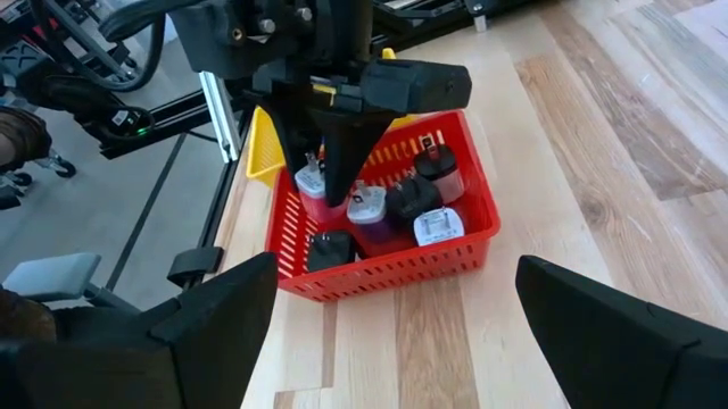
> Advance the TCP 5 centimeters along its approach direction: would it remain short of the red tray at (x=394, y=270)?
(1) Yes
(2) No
1
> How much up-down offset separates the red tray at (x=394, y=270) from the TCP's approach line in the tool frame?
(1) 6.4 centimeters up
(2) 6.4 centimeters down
2
